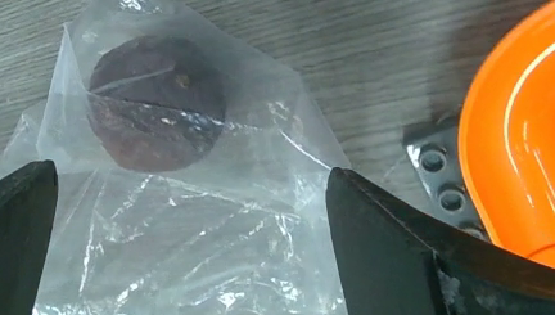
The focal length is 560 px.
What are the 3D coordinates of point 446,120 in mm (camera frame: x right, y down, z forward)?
(59, -14, 206)

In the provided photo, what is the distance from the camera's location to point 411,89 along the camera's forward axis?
0.671 feet

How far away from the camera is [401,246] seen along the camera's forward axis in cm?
10.0

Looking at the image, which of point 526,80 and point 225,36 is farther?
point 225,36

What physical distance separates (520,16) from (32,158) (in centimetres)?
21.3

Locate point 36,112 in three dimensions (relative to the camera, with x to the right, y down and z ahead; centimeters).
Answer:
(-11.2, -2.1, 24.5)

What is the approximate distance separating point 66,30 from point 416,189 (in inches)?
6.15

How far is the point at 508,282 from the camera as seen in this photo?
0.251 feet

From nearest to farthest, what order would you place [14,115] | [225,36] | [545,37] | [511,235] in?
[545,37]
[511,235]
[225,36]
[14,115]

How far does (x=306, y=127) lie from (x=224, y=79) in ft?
0.121

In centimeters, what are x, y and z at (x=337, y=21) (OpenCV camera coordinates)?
(2.1, -4.9, 20.0)

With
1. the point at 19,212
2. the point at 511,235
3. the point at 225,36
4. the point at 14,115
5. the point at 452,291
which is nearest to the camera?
the point at 452,291

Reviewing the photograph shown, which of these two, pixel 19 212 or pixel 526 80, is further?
pixel 526 80

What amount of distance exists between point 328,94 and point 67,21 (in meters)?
0.114

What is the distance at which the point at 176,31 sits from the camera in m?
0.215

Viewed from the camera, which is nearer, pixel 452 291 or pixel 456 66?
pixel 452 291

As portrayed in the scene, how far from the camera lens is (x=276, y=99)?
21.4 centimetres

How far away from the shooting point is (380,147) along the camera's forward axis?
0.709 ft

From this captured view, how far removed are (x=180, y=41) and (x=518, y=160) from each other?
124mm

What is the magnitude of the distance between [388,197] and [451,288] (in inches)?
1.60

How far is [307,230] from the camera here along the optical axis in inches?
8.99

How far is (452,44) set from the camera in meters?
0.195

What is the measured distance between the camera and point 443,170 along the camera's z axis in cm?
20.1
